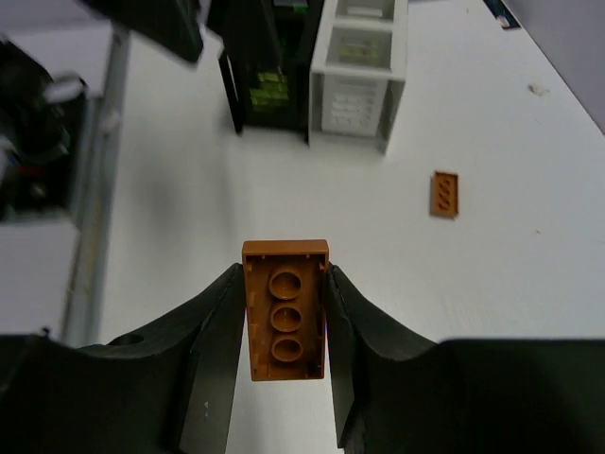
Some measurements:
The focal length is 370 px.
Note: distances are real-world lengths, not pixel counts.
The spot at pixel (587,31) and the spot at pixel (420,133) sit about 0.289 m from each other.
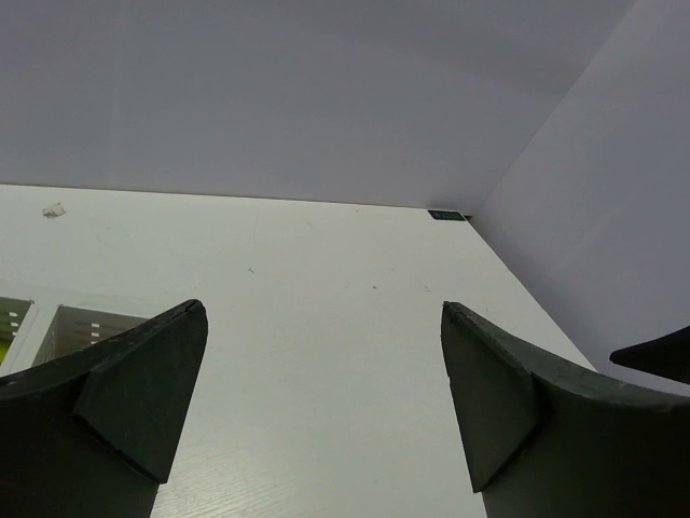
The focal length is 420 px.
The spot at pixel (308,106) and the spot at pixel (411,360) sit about 0.415 m from each other.
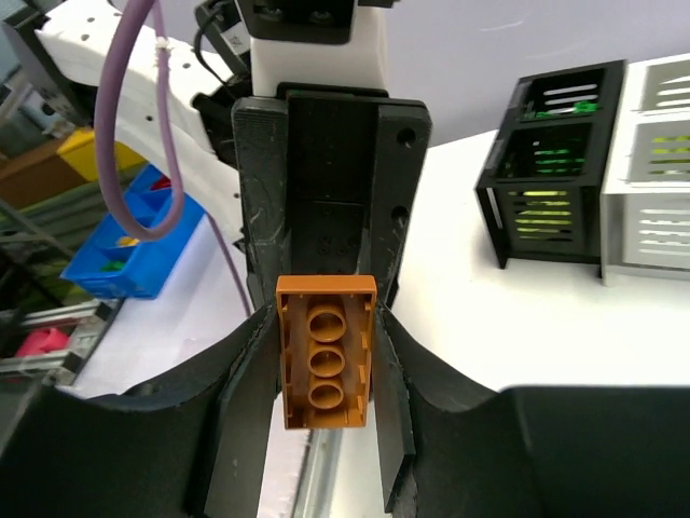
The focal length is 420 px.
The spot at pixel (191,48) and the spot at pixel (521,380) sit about 0.416 m from each other.
